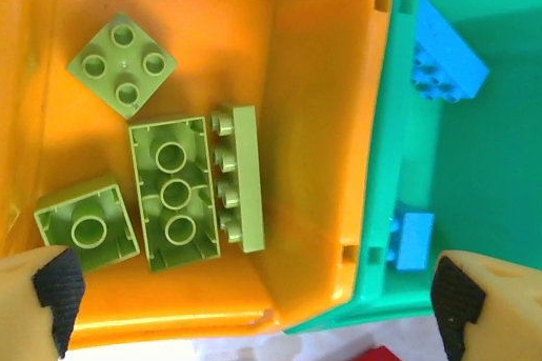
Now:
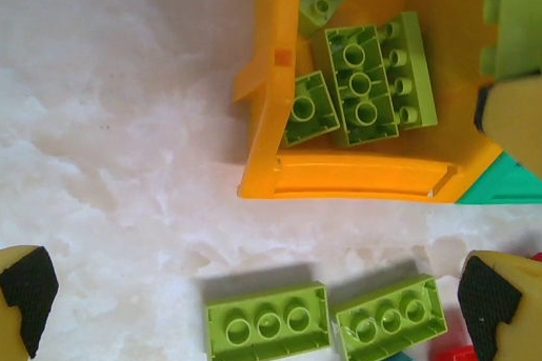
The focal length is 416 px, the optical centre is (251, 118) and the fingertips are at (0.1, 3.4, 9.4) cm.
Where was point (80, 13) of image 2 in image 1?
out of view
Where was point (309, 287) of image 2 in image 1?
out of view
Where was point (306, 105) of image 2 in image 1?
[95, 227]
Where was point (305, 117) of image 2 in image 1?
[92, 242]
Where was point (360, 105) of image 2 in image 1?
[173, 221]
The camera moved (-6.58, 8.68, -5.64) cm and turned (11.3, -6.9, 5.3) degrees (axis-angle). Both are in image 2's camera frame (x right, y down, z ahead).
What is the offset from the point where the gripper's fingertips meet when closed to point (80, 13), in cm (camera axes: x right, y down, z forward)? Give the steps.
Same point in image 1: out of view, so can't triangulate
Depth: about 21.5 cm
Right of the camera = (x - centre x) * depth / focal length = (80 - 251) * 21.5 / 416 = -8.8 cm
Down from the camera = (y - centre y) * depth / focal length = (13 - 118) * 21.5 / 416 = -5.4 cm
From the fingertips = (right, down, depth) - fingertips = (-8.8, -5.4, 21.5) - (0.1, 3.4, 9.4) = (-8.9, -8.8, 12.1) cm
Between the fingers? no
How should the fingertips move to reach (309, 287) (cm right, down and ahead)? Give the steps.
Same point in image 1: out of view, so can't triangulate
Depth: about 21.3 cm
Right of the camera = (x - centre x) * depth / focal length = (309 - 251) * 21.3 / 416 = 3.0 cm
Down from the camera = (y - centre y) * depth / focal length = (287 - 118) * 21.3 / 416 = 8.7 cm
From the fingertips = (right, down, depth) - fingertips = (3.0, 8.7, 21.3) - (0.1, 3.4, 9.4) = (2.9, 5.3, 11.9) cm
Between the fingers? no
